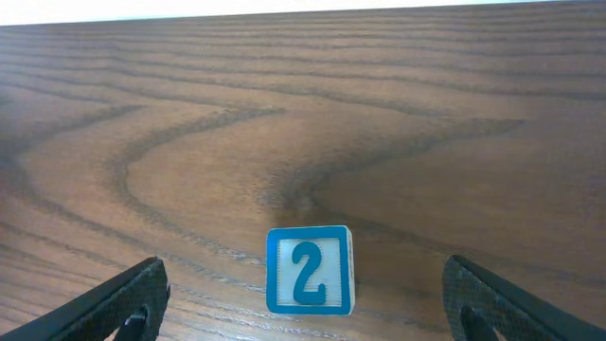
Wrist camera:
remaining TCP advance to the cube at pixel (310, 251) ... 0.6 in
